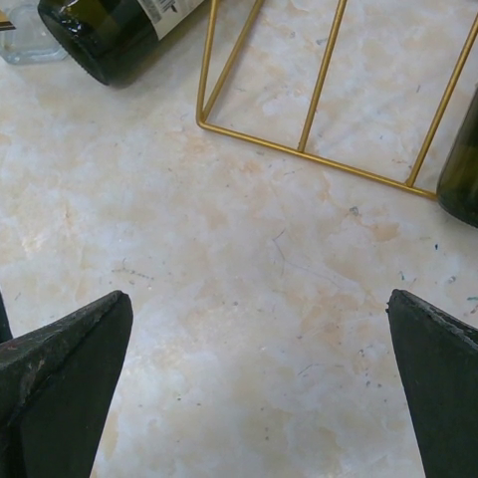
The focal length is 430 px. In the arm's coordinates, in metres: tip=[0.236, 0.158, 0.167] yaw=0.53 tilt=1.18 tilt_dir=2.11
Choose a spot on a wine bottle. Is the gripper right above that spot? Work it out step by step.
Wine bottle: at (111, 32)
Going straight down, the gripper lands at: (267, 340)
Offset right in the image ≈ -0.115 m
Offset up in the image ≈ 0.217 m
Image right, in the arm's axes = (cos(yaw), sin(yaw)) = (cos(0.53), sin(0.53)) = (0.863, 0.506)
Image up, in the arm's axes = (-sin(yaw), cos(yaw)) = (-0.506, 0.863)
Move = offset right · image right + offset up · image up = -0.115 · (0.863, 0.506) + 0.217 · (-0.506, 0.863) = (-0.209, 0.129) m
New position = tip + move = (0.236, 0.158) + (-0.209, 0.129) = (0.027, 0.287) m
Distance to move = √((-0.209)² + 0.129²) = 0.246 m
Lined up (within 0.02 m)? 0.246 ≥ 0.02, so no
